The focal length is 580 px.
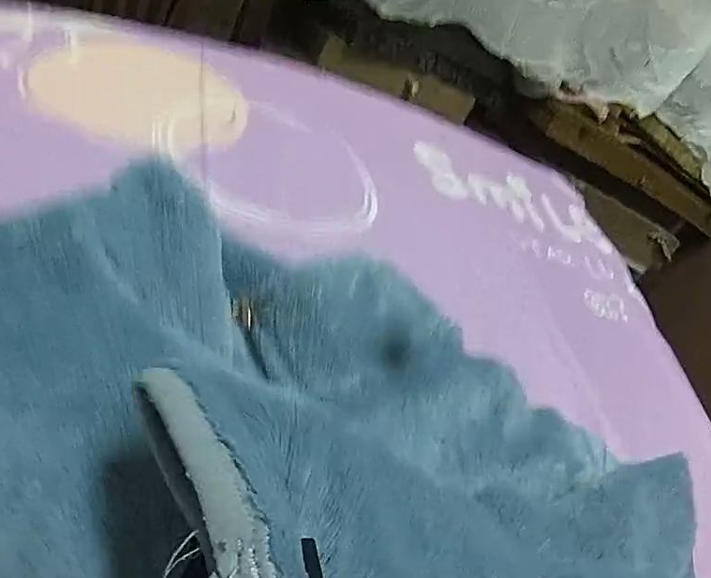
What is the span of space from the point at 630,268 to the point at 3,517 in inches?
64.78

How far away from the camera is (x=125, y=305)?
0.558 ft

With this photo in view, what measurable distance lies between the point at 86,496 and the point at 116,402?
3.0 centimetres

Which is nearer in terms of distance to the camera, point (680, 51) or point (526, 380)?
point (526, 380)

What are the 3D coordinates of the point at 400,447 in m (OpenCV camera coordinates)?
(0.015, 0.051, 0.183)

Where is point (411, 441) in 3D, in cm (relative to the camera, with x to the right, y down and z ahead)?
(2.0, 5.0, 18.8)

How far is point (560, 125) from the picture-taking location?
1.15 metres

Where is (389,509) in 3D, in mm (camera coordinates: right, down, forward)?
(11, 62, 155)

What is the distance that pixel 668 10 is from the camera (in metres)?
1.03

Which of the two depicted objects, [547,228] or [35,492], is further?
[547,228]

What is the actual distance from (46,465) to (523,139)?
125.9 cm

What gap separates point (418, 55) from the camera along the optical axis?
43.34 inches

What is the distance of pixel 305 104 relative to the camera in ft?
1.46

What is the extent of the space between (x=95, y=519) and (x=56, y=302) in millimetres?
71

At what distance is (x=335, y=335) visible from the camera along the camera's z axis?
20.5 cm

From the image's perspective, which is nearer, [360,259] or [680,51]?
[360,259]

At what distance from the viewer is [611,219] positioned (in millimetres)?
1370

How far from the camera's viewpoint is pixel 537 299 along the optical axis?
402 mm

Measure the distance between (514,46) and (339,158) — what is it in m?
0.85

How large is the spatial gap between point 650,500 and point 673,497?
0.02 metres

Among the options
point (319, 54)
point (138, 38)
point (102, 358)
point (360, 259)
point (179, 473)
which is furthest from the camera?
point (319, 54)

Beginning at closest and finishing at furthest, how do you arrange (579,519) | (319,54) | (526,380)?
(579,519), (526,380), (319,54)

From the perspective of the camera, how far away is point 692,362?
55.03 inches
